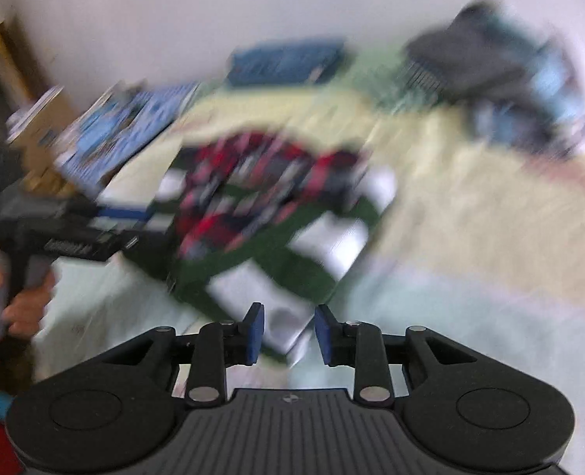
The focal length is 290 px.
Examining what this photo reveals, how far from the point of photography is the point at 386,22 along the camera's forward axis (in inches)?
18.61

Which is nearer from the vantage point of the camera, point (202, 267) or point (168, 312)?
point (202, 267)

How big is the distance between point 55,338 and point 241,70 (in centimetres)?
60.2

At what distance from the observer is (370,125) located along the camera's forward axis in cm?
36.7

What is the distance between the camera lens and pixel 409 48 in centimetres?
35.3

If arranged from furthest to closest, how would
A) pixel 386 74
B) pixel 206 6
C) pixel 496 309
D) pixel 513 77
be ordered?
1. pixel 206 6
2. pixel 386 74
3. pixel 513 77
4. pixel 496 309

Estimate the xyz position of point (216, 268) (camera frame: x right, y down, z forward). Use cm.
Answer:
(-5.8, 2.3, 21.6)

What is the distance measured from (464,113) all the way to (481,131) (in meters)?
0.058

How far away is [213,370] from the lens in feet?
0.221

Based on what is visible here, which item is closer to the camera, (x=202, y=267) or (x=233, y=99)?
(x=202, y=267)

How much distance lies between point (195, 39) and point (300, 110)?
0.606 meters

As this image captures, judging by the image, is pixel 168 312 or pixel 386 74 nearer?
pixel 168 312

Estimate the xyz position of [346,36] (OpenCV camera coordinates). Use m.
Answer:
(0.126, -0.463, 0.546)

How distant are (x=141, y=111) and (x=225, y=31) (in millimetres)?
360

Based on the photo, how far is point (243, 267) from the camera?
210 millimetres

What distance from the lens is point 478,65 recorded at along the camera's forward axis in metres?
0.276

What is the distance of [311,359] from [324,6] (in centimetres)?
69.1

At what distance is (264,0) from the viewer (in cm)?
54.7

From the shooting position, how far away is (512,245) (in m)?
0.208

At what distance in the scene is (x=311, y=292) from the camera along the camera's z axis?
0.621 feet

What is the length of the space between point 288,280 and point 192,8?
891mm

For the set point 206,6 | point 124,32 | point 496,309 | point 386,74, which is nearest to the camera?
point 496,309

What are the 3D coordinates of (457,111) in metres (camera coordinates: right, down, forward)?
(0.236, -0.182, 0.340)
